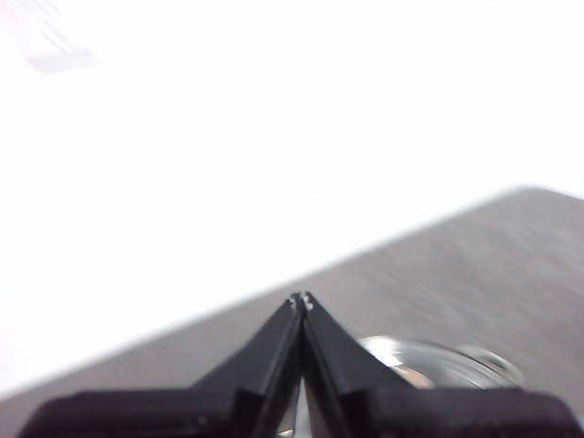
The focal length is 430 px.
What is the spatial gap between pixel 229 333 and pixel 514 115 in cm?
87.0

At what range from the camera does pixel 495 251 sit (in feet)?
2.838

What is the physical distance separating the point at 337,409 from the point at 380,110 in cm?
89.4

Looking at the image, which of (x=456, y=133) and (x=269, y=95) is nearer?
(x=269, y=95)

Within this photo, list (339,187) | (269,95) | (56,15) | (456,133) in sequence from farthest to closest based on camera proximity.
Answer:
1. (456,133)
2. (339,187)
3. (269,95)
4. (56,15)

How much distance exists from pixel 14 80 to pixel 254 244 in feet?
1.591

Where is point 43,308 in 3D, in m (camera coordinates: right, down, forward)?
(-0.425, 0.153, 0.745)

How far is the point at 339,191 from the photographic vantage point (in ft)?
3.057

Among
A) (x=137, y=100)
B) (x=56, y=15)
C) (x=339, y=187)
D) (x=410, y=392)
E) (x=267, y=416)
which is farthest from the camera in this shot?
(x=339, y=187)

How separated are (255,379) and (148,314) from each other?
2.658ft

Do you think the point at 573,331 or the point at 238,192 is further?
the point at 238,192

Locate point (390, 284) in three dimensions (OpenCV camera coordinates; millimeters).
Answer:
(191, 128, 827)

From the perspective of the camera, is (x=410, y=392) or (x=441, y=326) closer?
(x=410, y=392)

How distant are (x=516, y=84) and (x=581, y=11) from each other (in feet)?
0.868

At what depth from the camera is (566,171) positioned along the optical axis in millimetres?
1242

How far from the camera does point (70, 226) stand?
0.727 metres

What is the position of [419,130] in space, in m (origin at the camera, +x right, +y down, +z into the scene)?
(0.290, -0.201, 0.967)

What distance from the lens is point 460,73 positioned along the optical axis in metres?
0.961

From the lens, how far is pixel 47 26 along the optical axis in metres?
0.627

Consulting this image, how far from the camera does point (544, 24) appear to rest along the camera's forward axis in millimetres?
1023

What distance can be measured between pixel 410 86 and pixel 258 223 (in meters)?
0.441

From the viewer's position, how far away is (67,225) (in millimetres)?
726

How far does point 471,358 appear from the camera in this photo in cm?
45.5
